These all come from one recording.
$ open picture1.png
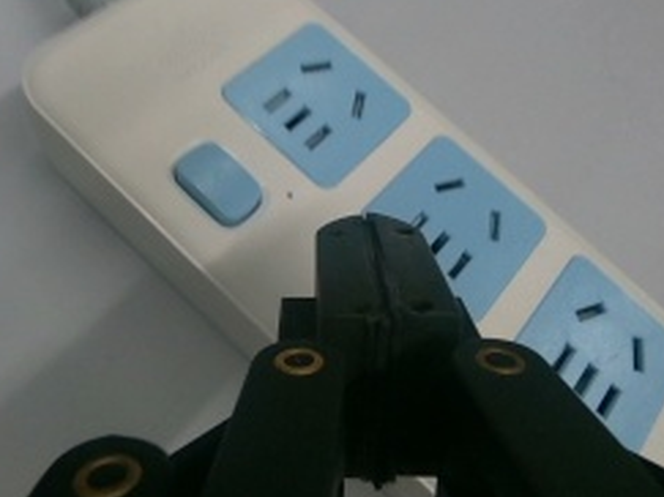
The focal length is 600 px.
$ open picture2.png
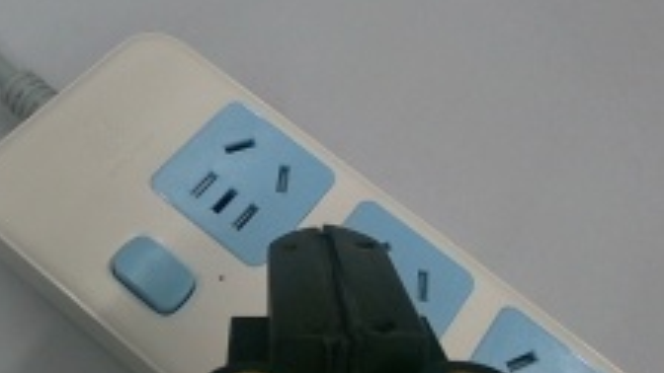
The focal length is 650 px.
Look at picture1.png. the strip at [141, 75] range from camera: 5 inches
